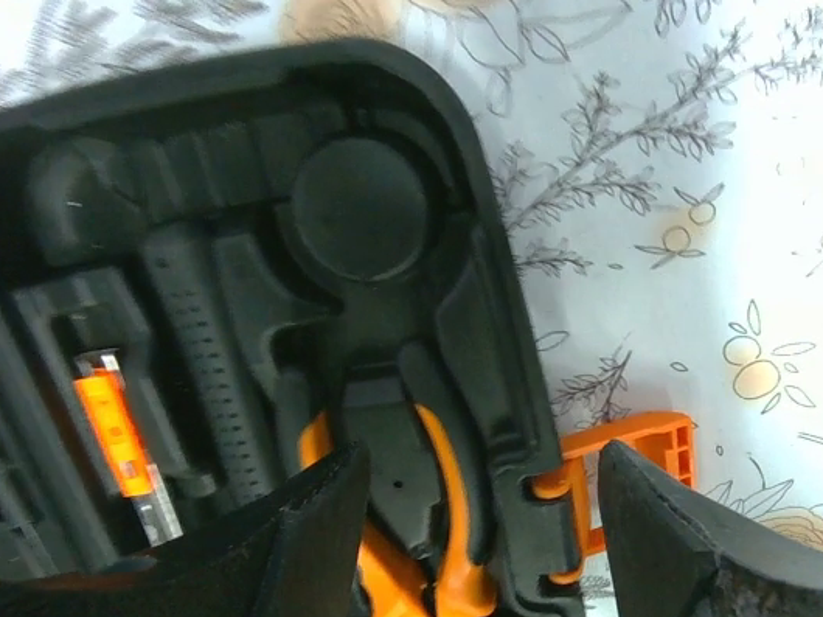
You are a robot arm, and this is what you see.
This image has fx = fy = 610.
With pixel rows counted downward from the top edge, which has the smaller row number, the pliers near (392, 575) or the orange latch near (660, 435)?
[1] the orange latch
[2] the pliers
1
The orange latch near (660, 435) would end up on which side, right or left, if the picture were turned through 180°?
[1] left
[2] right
1
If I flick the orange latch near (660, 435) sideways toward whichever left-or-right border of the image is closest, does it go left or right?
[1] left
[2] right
2
